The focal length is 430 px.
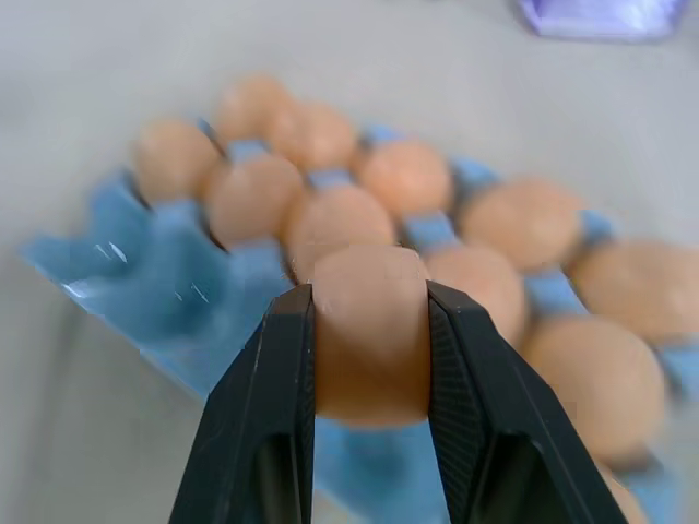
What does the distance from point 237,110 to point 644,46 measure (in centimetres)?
26.4

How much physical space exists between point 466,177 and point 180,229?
0.391 feet

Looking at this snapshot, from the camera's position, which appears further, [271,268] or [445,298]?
[271,268]

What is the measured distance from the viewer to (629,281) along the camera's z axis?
5.68 inches

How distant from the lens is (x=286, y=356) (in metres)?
0.067

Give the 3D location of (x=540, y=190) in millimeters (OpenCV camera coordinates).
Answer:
(74, -27, 161)

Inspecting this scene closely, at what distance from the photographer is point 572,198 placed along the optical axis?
6.41 inches

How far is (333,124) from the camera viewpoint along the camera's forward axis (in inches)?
7.33

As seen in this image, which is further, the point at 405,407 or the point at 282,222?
the point at 282,222

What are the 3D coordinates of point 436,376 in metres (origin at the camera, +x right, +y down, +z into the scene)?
(0.017, 0.021, 0.078)

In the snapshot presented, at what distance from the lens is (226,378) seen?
0.214 ft

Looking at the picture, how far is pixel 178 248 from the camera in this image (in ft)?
0.552

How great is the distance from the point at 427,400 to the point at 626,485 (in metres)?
0.071

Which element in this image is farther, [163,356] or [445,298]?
[163,356]

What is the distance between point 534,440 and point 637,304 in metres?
0.110

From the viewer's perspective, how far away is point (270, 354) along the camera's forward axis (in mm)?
68

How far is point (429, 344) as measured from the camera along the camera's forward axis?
0.083m

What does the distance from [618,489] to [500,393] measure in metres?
0.075

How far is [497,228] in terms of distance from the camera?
160 millimetres

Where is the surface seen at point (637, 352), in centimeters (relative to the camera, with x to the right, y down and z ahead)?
(8.6, 2.6, 12.4)
